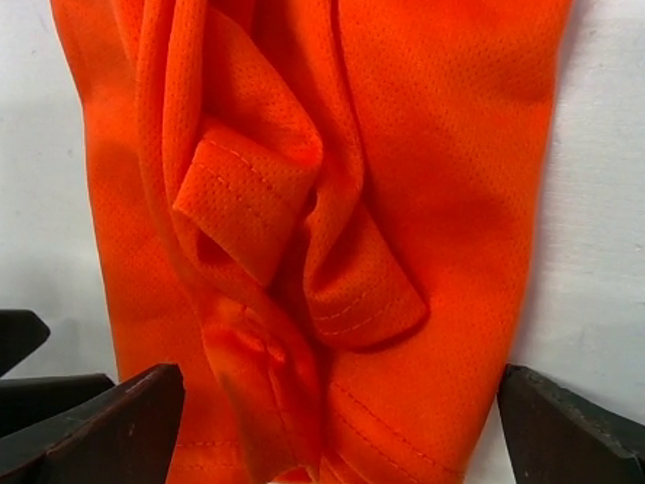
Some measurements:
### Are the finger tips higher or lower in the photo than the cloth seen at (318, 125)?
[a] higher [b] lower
[b] lower

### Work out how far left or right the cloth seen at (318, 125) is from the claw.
left: 0.5 centimetres

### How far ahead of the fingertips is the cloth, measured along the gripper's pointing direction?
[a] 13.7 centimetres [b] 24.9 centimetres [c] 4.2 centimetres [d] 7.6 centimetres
[c] 4.2 centimetres

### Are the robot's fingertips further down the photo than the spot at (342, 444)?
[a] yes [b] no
[b] no

